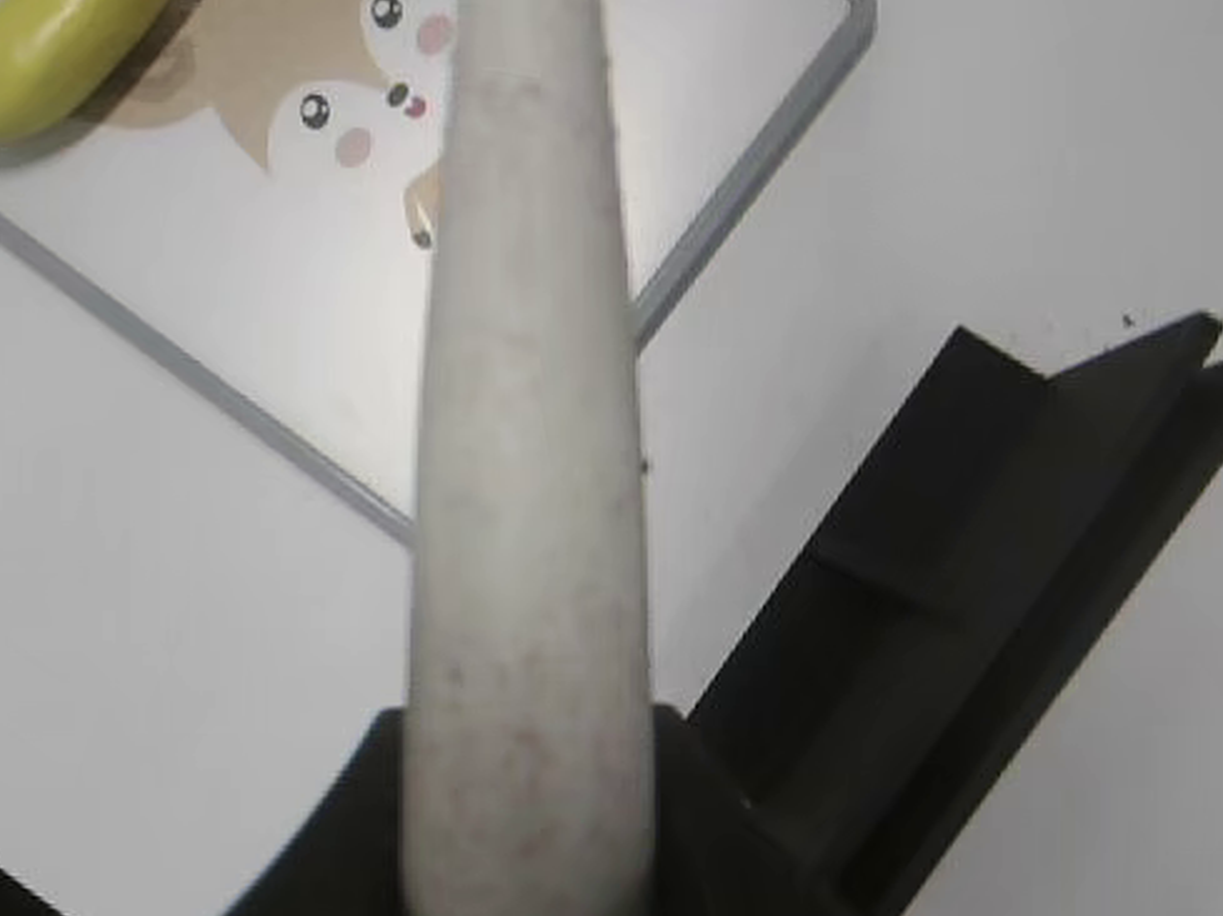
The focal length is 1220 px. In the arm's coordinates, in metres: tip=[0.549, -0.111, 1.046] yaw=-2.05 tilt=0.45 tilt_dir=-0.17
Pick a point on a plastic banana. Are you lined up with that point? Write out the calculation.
Plastic banana: pixel (48, 53)
Going straight down, the gripper lands at: (532, 799)
Offset right in the image ≈ -0.175 m
Offset up in the image ≈ 0.172 m
Image right, in the arm's axes = (cos(yaw), sin(yaw)) = (cos(-2.05), sin(-2.05)) = (-0.461, -0.887)
Image up, in the arm's axes = (-sin(yaw), cos(yaw)) = (0.887, -0.461)
Move = offset right × image right + offset up × image up = -0.175 × (-0.461, -0.887) + 0.172 × (0.887, -0.461) = (0.233, 0.076) m
Target = tip + move = (0.549, -0.111) + (0.233, 0.076) = (0.782, -0.035) m
Length of the move = √(0.233² + 0.076²) = 0.245 m
Lined up (within 0.02 m)? 0.245 ≥ 0.02, so no
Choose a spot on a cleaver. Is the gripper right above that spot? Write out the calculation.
Cleaver: pixel (521, 439)
Going straight down, the gripper lands at: (532, 799)
Offset right in the image ≈ 0.004 m
Offset up in the image ≈ 0.032 m
Image right, in the arm's axes = (cos(yaw), sin(yaw)) = (cos(-2.05), sin(-2.05)) = (-0.461, -0.887)
Image up, in the arm's axes = (-sin(yaw), cos(yaw)) = (0.887, -0.461)
Move = offset right × image right + offset up × image up = 0.004 × (-0.461, -0.887) + 0.032 × (0.887, -0.461) = (0.027, -0.018) m
Target = tip + move = (0.549, -0.111) + (0.027, -0.018) = (0.576, -0.129) m
Length of the move = √(0.027² + (-0.018)²) = 0.032 m
Lined up (within 0.02 m)? 0.032 ≥ 0.02, so no
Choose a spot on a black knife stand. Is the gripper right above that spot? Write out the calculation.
Black knife stand: pixel (991, 564)
Going straight down, the gripper lands at: (532, 799)
Offset right in the image ≈ 0.083 m
Offset up in the image ≈ 0.020 m
Image right, in the arm's axes = (cos(yaw), sin(yaw)) = (cos(-2.05), sin(-2.05)) = (-0.461, -0.887)
Image up, in the arm's axes = (-sin(yaw), cos(yaw)) = (0.887, -0.461)
Move = offset right × image right + offset up × image up = 0.083 × (-0.461, -0.887) + 0.020 × (0.887, -0.461) = (-0.021, -0.083) m
Target = tip + move = (0.549, -0.111) + (-0.021, -0.083) = (0.528, -0.194) m
Length of the move = √((-0.021)² + (-0.083)²) = 0.086 m
Lined up (within 0.02 m)? 0.086 ≥ 0.02, so no
